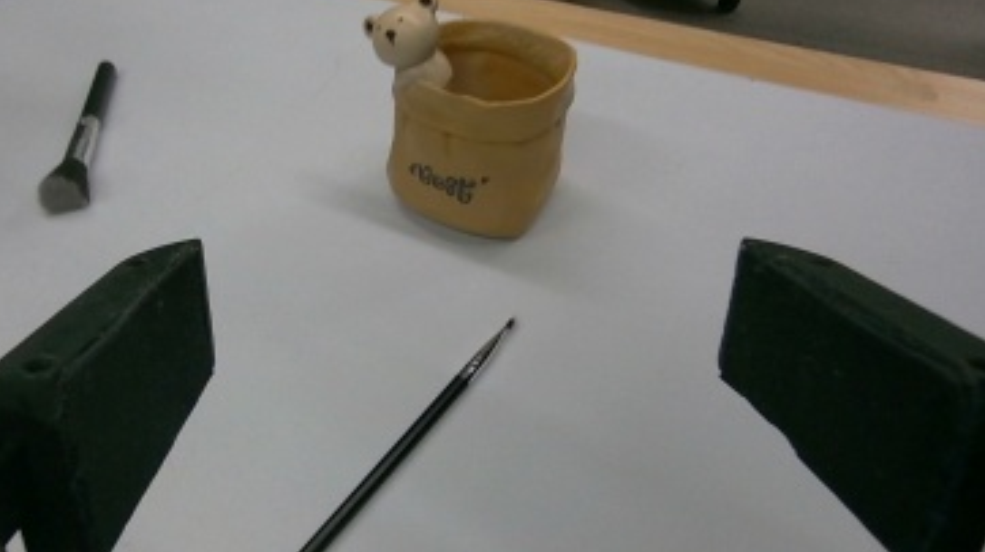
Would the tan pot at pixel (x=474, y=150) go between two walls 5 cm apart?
No.
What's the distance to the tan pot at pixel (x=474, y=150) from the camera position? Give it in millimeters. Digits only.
243
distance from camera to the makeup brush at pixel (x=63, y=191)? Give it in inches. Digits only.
12.1
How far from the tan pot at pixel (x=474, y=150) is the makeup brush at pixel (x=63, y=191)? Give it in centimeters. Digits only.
21.8
